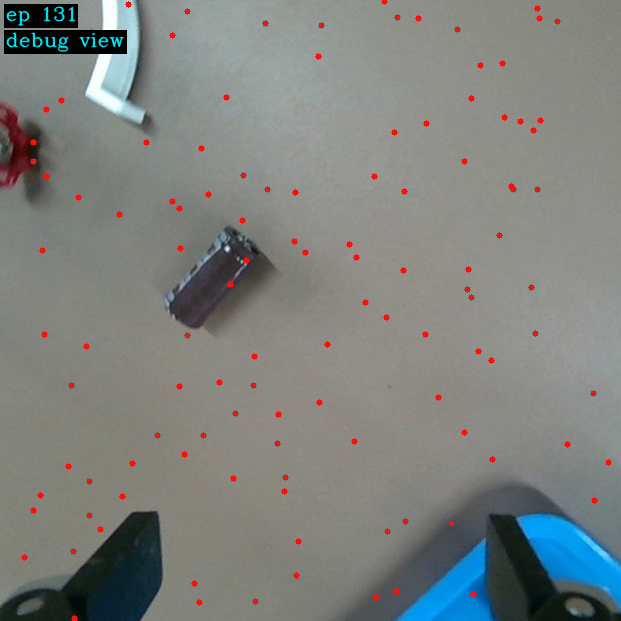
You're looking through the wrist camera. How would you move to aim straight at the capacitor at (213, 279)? 7.5 centimeters to the left and 8.0 centimeters up, then it's aligned.
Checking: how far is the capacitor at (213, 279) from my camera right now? Roughly 32.5 centimeters.
